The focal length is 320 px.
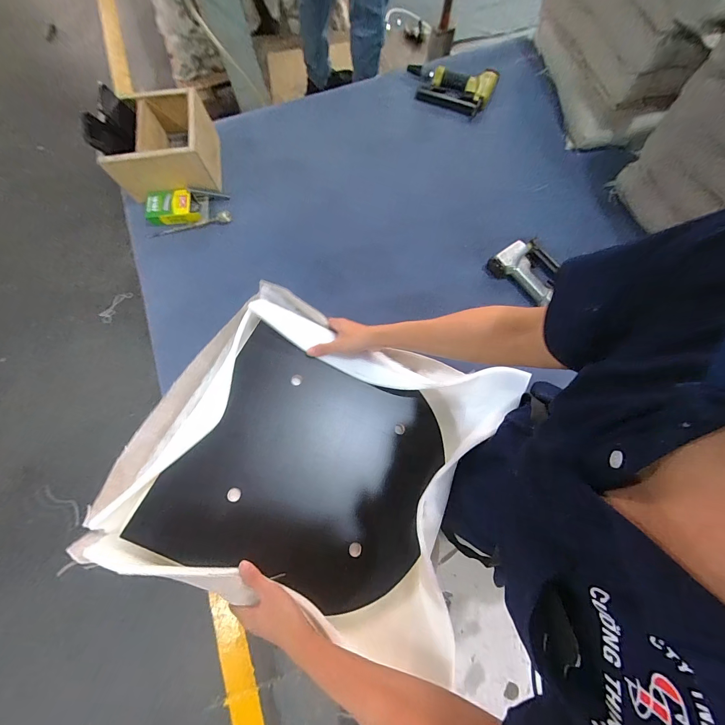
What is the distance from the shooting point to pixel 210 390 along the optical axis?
584mm

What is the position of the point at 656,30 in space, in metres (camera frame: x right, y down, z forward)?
(0.604, -0.683, 0.658)

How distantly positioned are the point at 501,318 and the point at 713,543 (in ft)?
1.095

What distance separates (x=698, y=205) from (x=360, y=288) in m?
0.758

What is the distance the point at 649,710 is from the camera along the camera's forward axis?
16.9cm

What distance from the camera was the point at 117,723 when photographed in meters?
1.140

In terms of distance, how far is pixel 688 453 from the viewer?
7.03 inches

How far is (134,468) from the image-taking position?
0.540 metres

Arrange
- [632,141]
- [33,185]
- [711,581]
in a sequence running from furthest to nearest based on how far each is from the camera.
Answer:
[33,185] > [632,141] > [711,581]

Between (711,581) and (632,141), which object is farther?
(632,141)

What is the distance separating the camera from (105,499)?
1.640 feet

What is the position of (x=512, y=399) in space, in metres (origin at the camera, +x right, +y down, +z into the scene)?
(0.302, 0.074, 0.644)

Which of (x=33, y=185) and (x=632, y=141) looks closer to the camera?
(x=632, y=141)

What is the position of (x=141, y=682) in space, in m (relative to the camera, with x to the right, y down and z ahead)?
(-0.815, 1.179, 1.180)

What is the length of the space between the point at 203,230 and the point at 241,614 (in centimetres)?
82.3

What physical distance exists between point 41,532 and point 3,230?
1462 mm

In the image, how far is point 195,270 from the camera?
807 mm

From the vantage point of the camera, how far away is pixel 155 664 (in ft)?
3.945

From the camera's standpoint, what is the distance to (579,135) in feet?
2.734

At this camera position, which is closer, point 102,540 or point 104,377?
point 102,540

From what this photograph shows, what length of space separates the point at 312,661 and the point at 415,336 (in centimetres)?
46.6

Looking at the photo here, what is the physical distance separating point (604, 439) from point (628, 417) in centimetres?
2.3

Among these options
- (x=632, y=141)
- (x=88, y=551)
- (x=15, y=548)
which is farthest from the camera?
(x=15, y=548)
